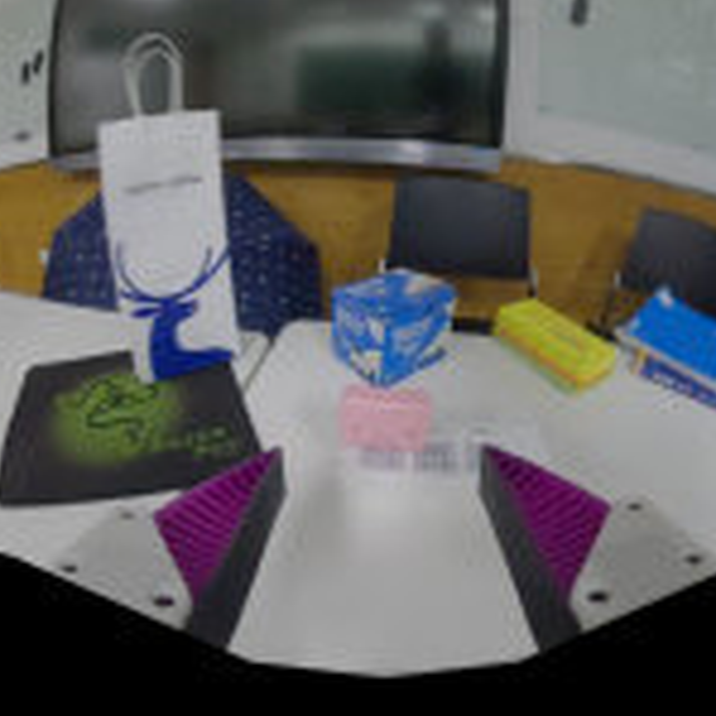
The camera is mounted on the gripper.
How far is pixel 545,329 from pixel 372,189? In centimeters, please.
Just about 109.1 cm.
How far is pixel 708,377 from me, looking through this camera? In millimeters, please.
Pixel 708,377 sits about 408 mm away.
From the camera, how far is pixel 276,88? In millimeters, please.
1141 mm.
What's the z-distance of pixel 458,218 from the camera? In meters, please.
Approximately 1.166 m.
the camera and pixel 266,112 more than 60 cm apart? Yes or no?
yes
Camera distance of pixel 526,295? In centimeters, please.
Approximately 155.8 cm.
